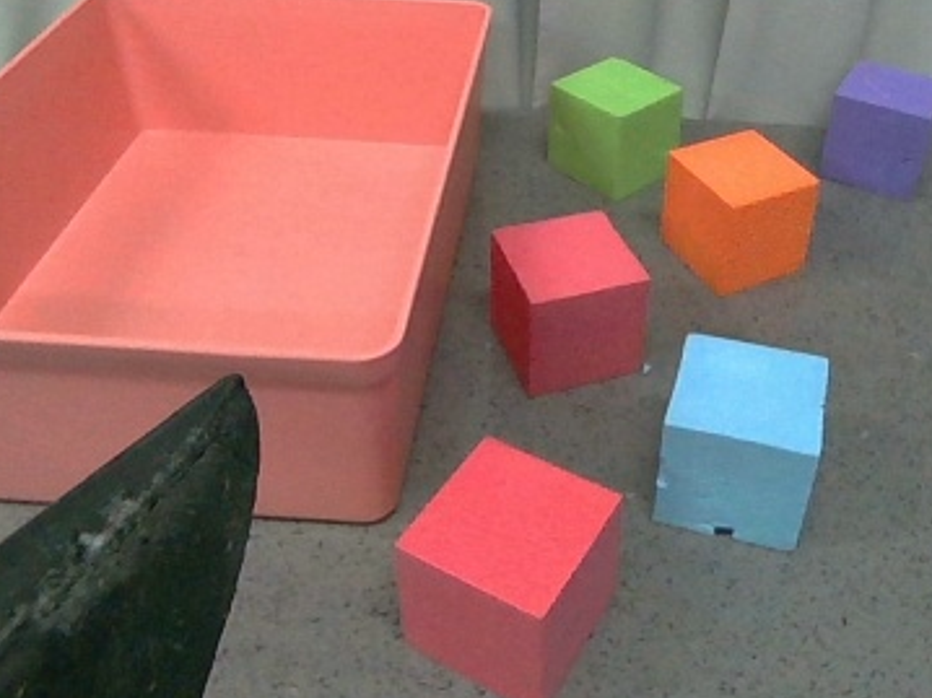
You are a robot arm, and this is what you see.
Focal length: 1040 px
(1) Aligning with the salmon plastic bin at (22,432). Lateral correction? Vertical correction? A rough figure will do.
Solution: 23 centimetres left; 20 centimetres down
(2) Measured only along the gripper's pointing direction, how far away from the fingertips is the salmon plastic bin at (22,432)? A rough figure will do.
Solution: About 23 centimetres
